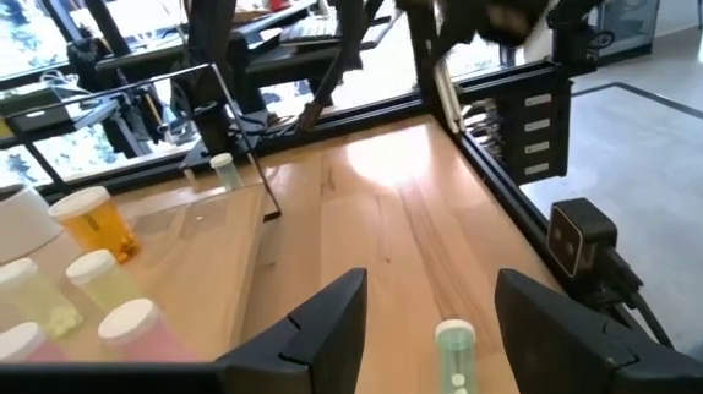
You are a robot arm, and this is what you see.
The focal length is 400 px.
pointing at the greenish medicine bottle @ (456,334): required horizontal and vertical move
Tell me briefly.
1.2 inches right and 4.0 inches down, then it's aligned.
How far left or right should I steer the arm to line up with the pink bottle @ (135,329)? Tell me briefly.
Just about 5.8 inches left.
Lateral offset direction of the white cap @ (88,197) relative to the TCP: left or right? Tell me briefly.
Left, no doubt.
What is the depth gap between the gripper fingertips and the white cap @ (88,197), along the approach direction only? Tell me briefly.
Around 9.7 inches to go.
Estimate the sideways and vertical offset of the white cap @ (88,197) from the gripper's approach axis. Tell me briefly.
Move 11.4 inches left and 1.7 inches down.
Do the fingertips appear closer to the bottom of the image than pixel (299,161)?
Yes.
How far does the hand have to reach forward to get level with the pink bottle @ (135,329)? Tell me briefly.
Looks like 3.0 inches.
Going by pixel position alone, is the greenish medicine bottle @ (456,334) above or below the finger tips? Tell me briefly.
In the photo, the greenish medicine bottle @ (456,334) is below the finger tips.
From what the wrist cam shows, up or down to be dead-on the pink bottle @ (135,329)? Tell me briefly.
Needs to go down.
